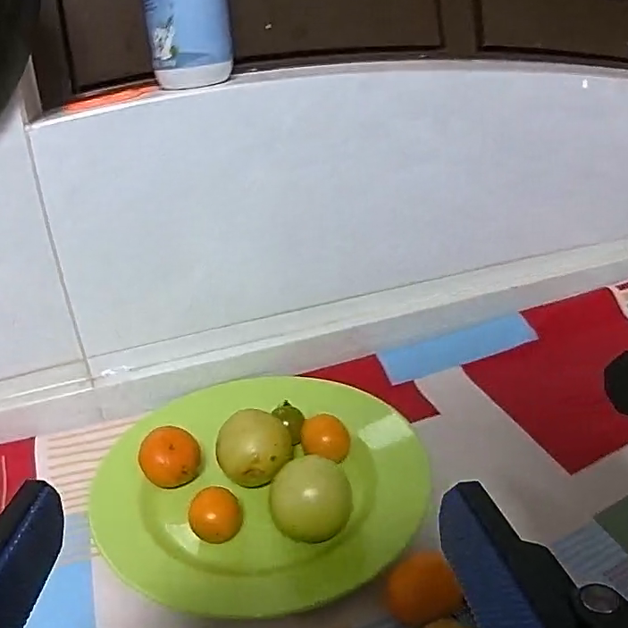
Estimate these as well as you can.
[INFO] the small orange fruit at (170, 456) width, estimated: 0.041 m
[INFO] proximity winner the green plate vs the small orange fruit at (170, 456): the green plate
